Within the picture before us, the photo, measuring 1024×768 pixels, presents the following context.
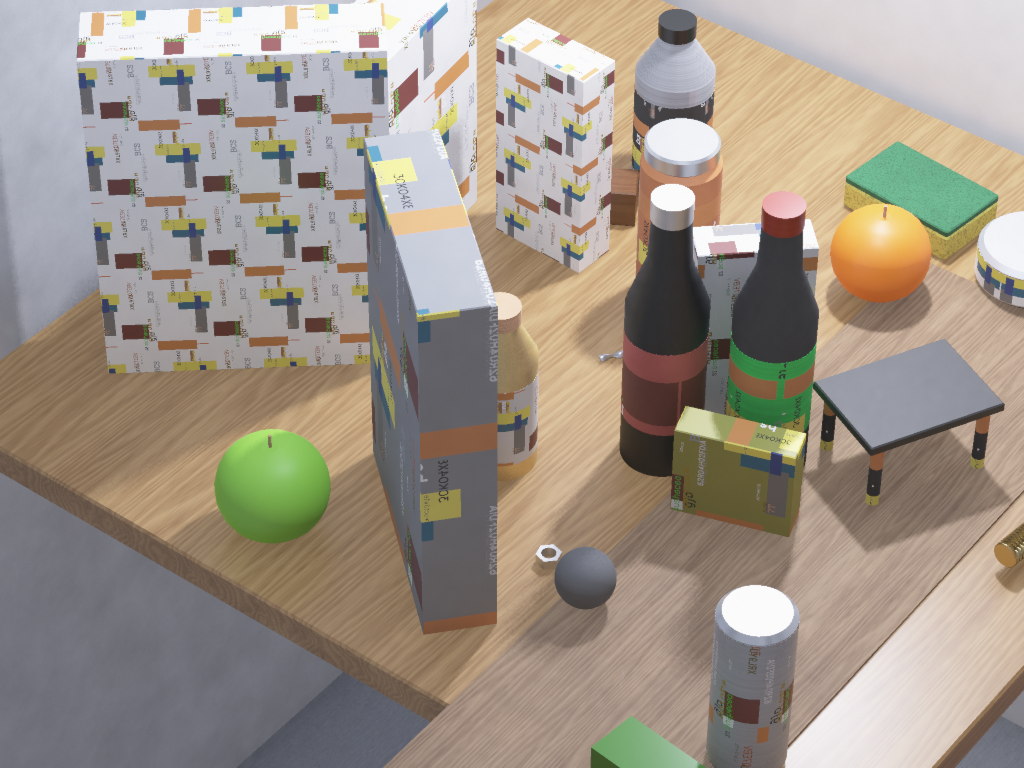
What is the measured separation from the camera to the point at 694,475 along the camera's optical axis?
7.336 feet

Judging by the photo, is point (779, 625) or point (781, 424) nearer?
point (779, 625)

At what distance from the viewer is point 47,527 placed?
253.0 cm

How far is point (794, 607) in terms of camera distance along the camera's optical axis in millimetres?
2006

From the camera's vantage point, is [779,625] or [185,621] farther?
[185,621]

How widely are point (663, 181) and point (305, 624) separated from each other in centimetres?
43.4

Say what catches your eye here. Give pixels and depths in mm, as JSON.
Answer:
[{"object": "sponge", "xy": [924, 196], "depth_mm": 2497}]

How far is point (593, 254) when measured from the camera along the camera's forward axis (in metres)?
2.47

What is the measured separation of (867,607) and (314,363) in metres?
0.47

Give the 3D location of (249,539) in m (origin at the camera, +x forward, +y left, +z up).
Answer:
(2.243, 0.185, -0.109)

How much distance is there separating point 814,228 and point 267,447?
0.54 metres

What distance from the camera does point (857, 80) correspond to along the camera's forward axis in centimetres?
267.6

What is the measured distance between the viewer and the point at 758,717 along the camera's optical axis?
79.82 inches

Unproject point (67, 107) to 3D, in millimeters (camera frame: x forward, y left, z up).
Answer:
(2326, 324, 202)

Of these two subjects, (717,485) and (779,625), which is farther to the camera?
(717,485)

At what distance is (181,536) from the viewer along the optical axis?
2.25m

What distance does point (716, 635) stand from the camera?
2006 mm

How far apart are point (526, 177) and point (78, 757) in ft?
2.17
